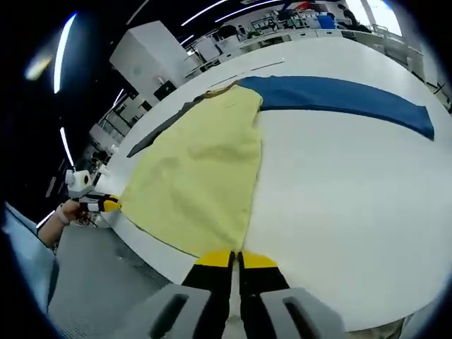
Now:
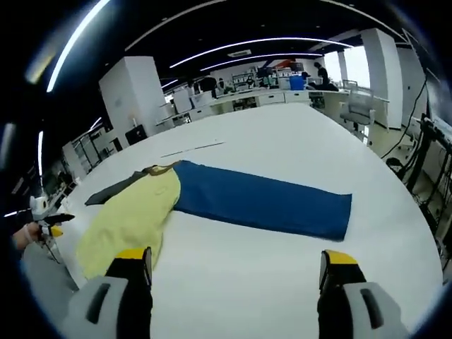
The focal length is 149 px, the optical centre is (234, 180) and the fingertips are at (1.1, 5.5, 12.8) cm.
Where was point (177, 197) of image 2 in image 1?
[261, 100]
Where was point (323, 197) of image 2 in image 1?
[405, 102]
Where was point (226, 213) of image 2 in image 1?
[332, 103]
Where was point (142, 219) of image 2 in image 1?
[218, 129]
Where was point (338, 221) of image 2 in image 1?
[424, 122]
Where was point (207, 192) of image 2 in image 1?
[298, 91]
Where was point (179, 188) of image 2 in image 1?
[258, 94]
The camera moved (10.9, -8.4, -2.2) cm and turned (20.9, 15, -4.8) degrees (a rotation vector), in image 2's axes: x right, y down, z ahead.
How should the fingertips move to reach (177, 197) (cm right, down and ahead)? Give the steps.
Same point in image 1: (261, 100)
Lens distortion: too large to triangulate
Depth ≈ 29.7 cm
Right of the camera ≈ -11.9 cm
Down from the camera ≈ 3.5 cm
Offset = (right, down, depth) - fingertips = (-11.9, 3.5, 29.7) - (1.1, 5.5, 12.8) = (-13.0, -2.0, 16.9) cm
Between the fingers? no
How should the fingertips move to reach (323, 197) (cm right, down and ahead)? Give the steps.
Same point in image 1: (405, 102)
Lens distortion: too large to triangulate
Depth ≈ 20.9 cm
Right of the camera ≈ 14.5 cm
Down from the camera ≈ 2.7 cm
Offset = (right, down, depth) - fingertips = (14.5, 2.7, 20.9) - (1.1, 5.5, 12.8) = (13.4, -2.8, 8.1) cm
Between the fingers? no
